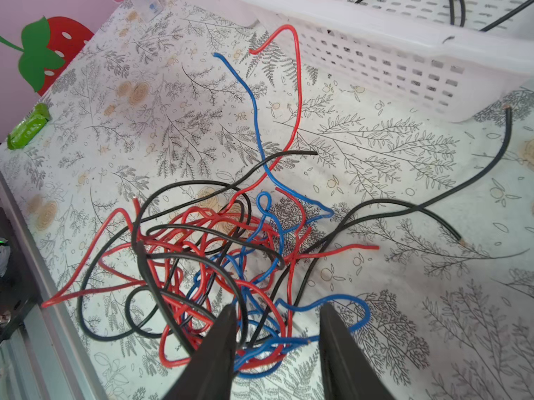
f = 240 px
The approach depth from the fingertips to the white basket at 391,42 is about 7 centimeters.
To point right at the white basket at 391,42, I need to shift 6 centimeters right and 9 centimeters up.
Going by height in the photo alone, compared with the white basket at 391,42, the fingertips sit lower.
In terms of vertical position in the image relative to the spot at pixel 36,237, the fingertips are further down.
